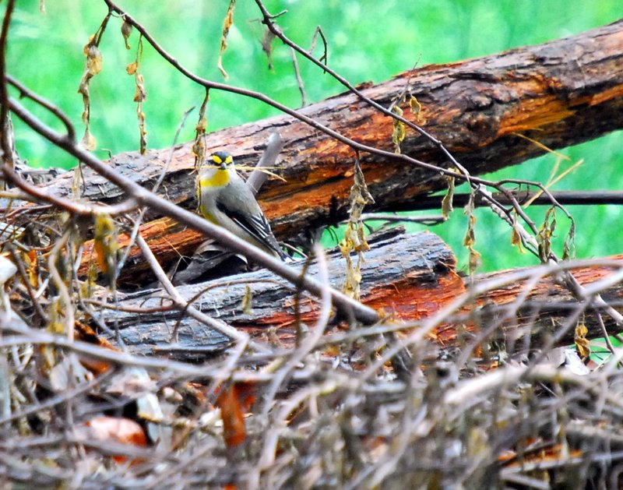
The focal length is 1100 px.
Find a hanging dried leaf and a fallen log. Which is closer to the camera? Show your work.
Hanging dried leaf: at (356, 232), depth ≈ 101.0 cm
Fallen log: at (285, 303), depth ≈ 112.7 cm
Compare the depths: 101.0 < 112.7
Closer: hanging dried leaf
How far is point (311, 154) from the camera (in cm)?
136.2
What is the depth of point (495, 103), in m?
1.397
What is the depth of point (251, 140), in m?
1.396
